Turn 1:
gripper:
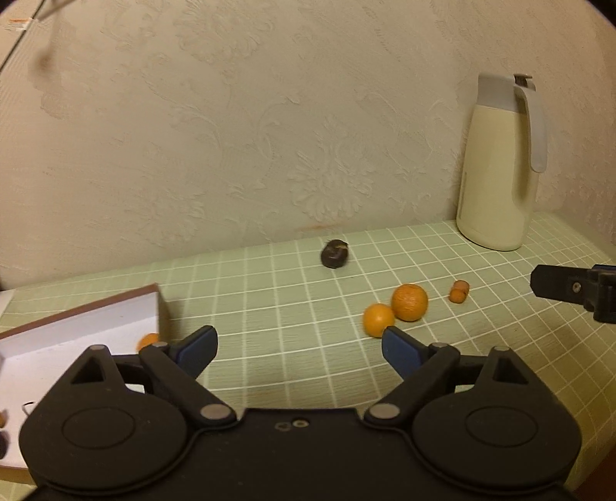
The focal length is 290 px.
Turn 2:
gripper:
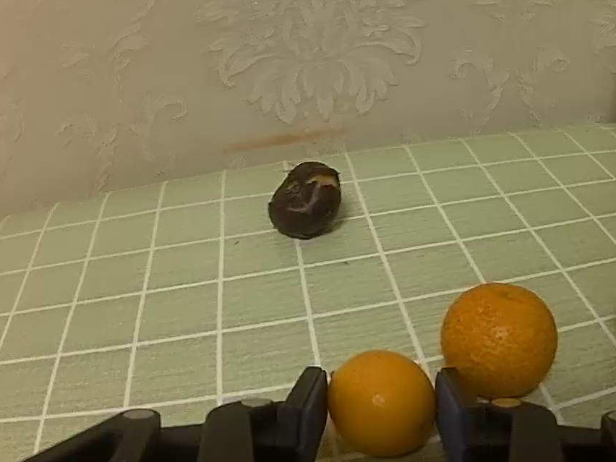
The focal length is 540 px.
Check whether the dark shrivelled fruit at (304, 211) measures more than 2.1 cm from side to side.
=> yes
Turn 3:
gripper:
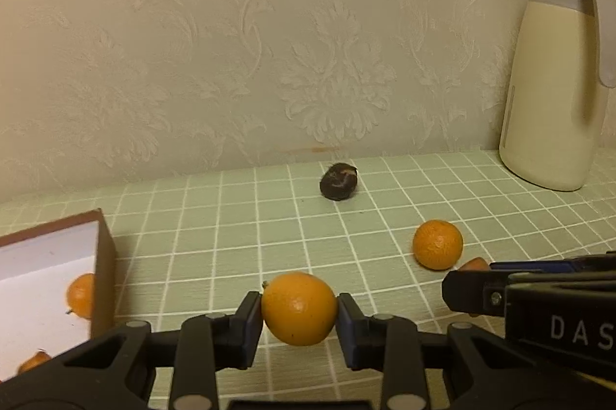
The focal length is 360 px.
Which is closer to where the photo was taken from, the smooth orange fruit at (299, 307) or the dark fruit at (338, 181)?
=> the smooth orange fruit
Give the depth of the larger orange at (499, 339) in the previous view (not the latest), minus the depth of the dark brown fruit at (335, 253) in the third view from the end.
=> -20.3 cm
